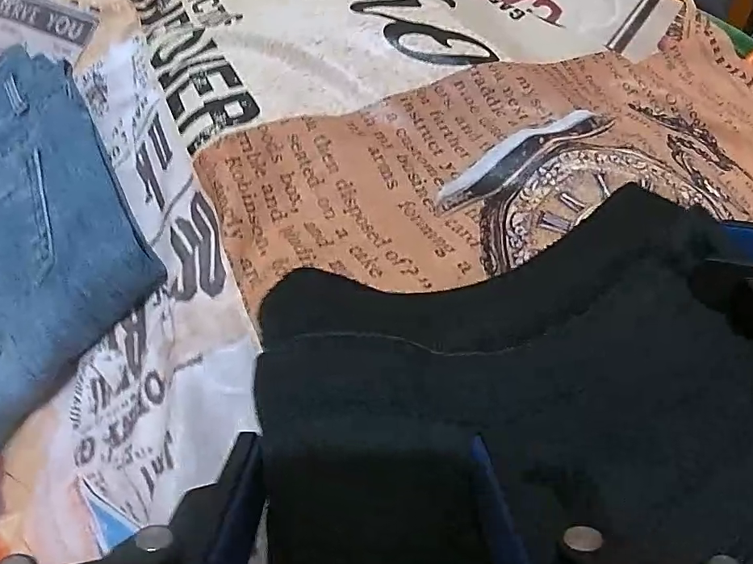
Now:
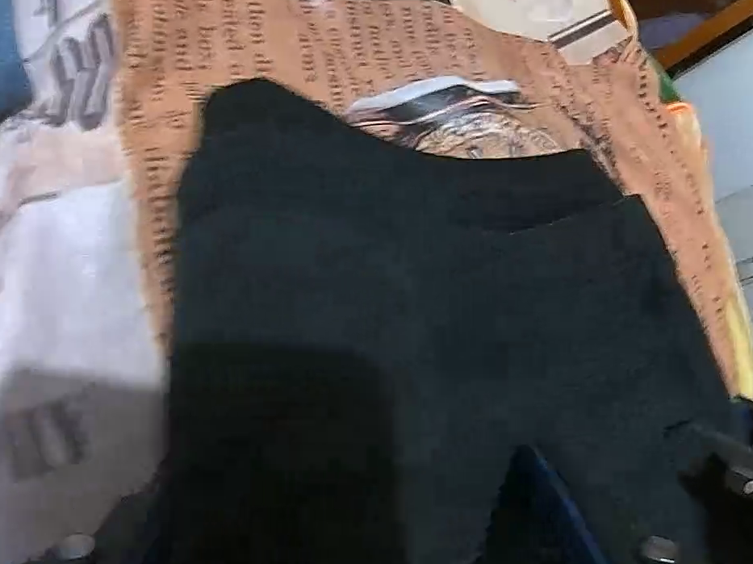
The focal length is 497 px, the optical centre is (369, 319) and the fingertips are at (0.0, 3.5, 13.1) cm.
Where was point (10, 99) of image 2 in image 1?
[146, 281]
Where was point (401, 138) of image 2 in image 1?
[489, 213]
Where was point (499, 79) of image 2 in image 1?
[568, 113]
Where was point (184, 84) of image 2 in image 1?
[283, 231]
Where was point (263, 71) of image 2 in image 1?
[347, 197]
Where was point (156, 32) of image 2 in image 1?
[244, 196]
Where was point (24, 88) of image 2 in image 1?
[156, 268]
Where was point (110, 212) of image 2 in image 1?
[246, 363]
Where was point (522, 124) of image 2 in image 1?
[601, 150]
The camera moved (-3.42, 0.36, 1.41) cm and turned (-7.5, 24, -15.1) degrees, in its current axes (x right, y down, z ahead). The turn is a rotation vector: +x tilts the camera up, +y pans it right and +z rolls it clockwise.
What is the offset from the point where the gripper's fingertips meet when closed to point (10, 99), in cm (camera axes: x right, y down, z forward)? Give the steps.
Same point in image 1: (146, 281)
Lens distortion: too large to triangulate
Estimated depth ≈ 13.1 cm
Right of the camera ≈ -13.0 cm
Down from the camera ≈ -7.9 cm
From the fingertips = (right, down, depth) - fingertips = (-13.0, -7.9, 13.1) - (0.0, 3.5, 13.1) = (-13.0, -11.4, 0.0) cm
If I closed now, would that point be between the fingertips? no
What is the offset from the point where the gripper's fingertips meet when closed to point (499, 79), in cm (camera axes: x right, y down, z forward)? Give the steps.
Same point in image 1: (568, 113)
Lens distortion: too large to triangulate
Estimated depth ≈ 23.8 cm
Right of the camera ≈ 6.9 cm
Down from the camera ≈ -12.9 cm
From the fingertips = (right, down, depth) - fingertips = (6.9, -12.9, 23.8) - (0.0, 3.5, 13.1) = (6.9, -16.4, 10.7) cm
If I closed now, would that point be between the fingertips? no
